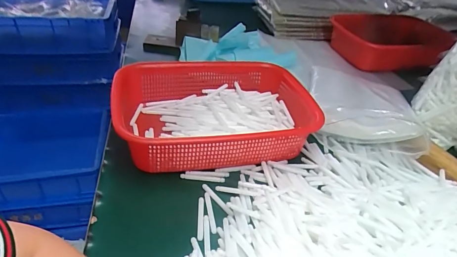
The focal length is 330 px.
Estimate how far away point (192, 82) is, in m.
0.472
